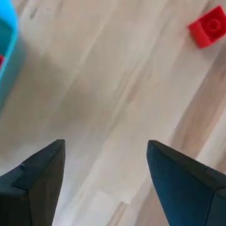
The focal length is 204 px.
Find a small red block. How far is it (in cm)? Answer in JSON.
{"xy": [210, 26], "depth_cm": 22.5}
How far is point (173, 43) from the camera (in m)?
0.238
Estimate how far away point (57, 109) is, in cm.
23.5
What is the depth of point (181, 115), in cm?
24.5
